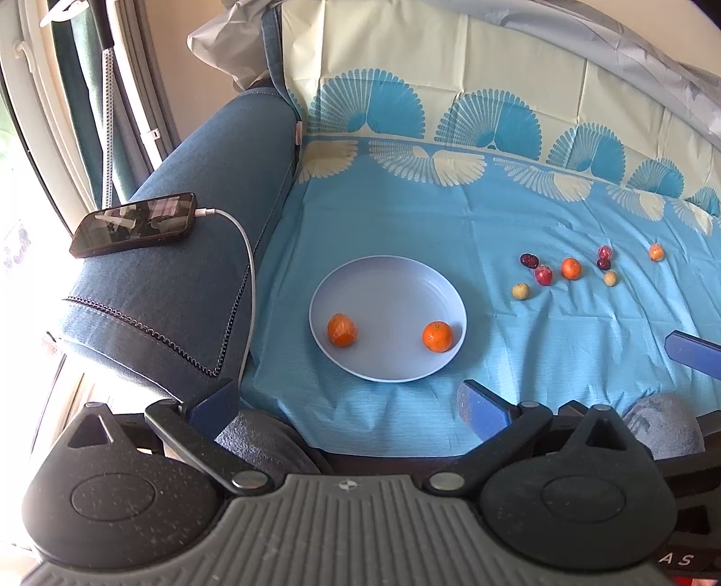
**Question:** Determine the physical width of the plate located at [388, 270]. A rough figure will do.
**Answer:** 20 cm

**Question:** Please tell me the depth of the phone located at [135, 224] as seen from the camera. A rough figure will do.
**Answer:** 32 cm

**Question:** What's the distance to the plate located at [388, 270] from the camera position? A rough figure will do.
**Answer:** 48 cm

